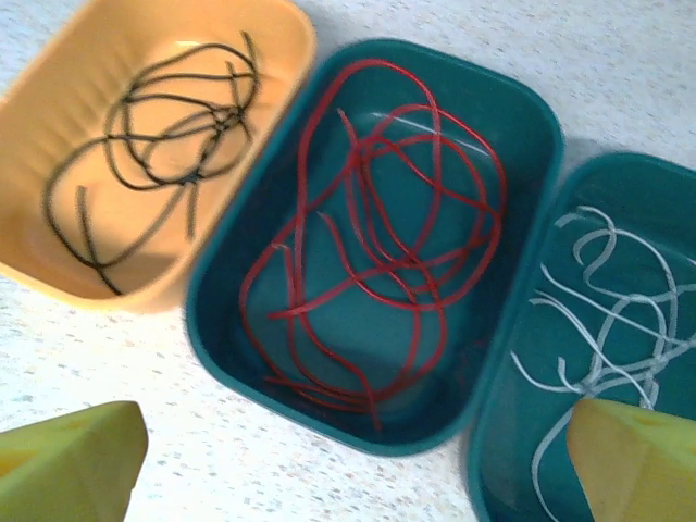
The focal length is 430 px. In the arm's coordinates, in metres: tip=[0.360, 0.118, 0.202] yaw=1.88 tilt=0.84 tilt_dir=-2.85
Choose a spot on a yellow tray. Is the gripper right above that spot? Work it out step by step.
Yellow tray: at (57, 103)
Going straight down, the gripper lands at: (350, 429)
Offset right in the image ≈ -0.202 m
Offset up in the image ≈ 0.209 m
Image right, in the arm's axes = (cos(yaw), sin(yaw)) = (cos(1.88), sin(1.88)) = (-0.304, 0.953)
Image up, in the arm's axes = (-sin(yaw), cos(yaw)) = (-0.953, -0.304)
Move = offset right · image right + offset up · image up = -0.202 · (-0.304, 0.953) + 0.209 · (-0.953, -0.304) = (-0.138, -0.256) m
Goal = tip + move = (0.360, 0.118) + (-0.138, -0.256) = (0.222, -0.138) m
Length of the move = √((-0.138)² + (-0.256)²) = 0.291 m
Lined up (within 0.02 m)? 0.291 ≥ 0.02, so no
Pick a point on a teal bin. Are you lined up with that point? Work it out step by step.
Teal bin: at (371, 334)
Going straight down, the gripper lands at: (350, 429)
Offset right in the image ≈ 0.014 m
Offset up in the image ≈ 0.058 m
Image right, in the arm's axes = (cos(yaw), sin(yaw)) = (cos(1.88), sin(1.88)) = (-0.304, 0.953)
Image up, in the arm's axes = (-sin(yaw), cos(yaw)) = (-0.953, -0.304)
Move = offset right · image right + offset up · image up = 0.014 · (-0.304, 0.953) + 0.058 · (-0.953, -0.304) = (-0.060, -0.004) m
Goal = tip + move = (0.360, 0.118) + (-0.060, -0.004) = (0.300, 0.114) m
Length of the move = √((-0.060)² + (-0.004)²) = 0.060 m
Lined up (within 0.02 m)? 0.060 ≥ 0.02, so no
